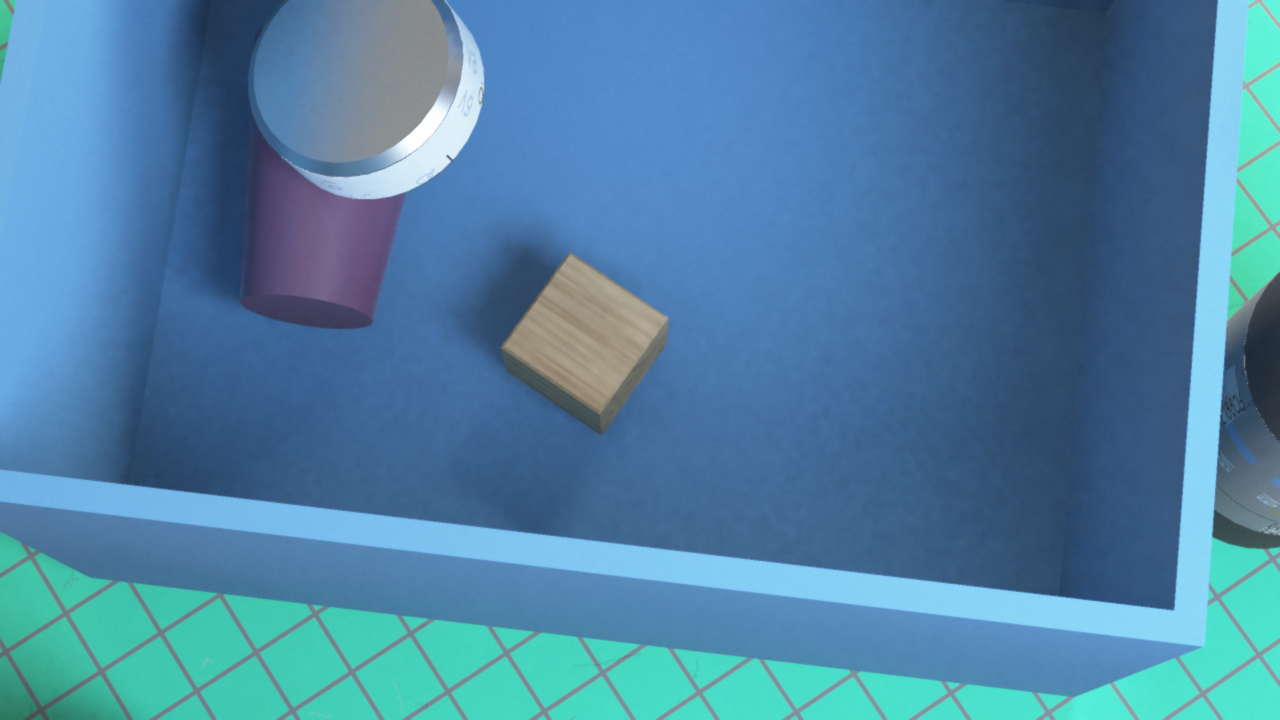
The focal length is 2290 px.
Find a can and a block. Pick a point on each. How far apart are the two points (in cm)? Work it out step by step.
Can: at (366, 91), depth ≈ 84.7 cm
Block: at (585, 343), depth ≈ 89.8 cm
Difference in the image plane ≈ 12.2 cm
Depth difference = 89.8 − 84.7 = 5.1 cm
Straight-line distance = √(difference in the image plane² + depth difference²) = √(12.2² + 5.1²) = 13.2 cm
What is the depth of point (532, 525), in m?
0.931
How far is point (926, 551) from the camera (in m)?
0.928
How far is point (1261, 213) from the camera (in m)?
0.961
